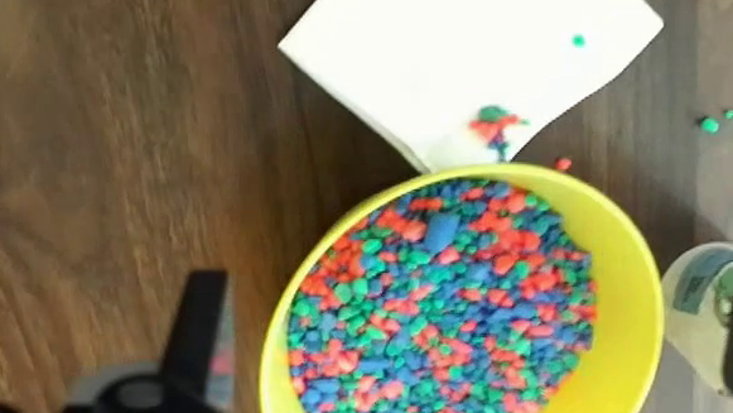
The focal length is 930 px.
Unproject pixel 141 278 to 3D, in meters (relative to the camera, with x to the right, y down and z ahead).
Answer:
(-0.099, 0.032, 0.402)

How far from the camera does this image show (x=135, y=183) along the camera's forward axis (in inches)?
15.18

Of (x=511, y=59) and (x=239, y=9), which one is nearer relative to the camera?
(x=239, y=9)

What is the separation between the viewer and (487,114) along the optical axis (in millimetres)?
418

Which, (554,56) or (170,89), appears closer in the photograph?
(170,89)

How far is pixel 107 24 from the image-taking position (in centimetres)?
35.9

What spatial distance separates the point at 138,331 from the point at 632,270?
0.217 m

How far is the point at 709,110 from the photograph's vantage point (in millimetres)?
459

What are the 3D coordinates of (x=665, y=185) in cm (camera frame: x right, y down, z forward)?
(14.6, -1.1, 46.6)

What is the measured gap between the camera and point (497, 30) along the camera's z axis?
0.403 metres

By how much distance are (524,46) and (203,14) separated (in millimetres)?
140

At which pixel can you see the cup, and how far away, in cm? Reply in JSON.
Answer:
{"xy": [695, 317], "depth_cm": 45.2}

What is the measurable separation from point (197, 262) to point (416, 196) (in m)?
0.102

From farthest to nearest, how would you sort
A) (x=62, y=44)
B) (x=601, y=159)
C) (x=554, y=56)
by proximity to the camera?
(x=601, y=159)
(x=554, y=56)
(x=62, y=44)

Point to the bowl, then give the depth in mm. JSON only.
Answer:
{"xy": [613, 380], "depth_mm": 426}

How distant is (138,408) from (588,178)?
367mm

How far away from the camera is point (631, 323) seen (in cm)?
41.6

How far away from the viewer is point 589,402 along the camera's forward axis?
0.433 m

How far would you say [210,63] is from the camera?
0.377 meters
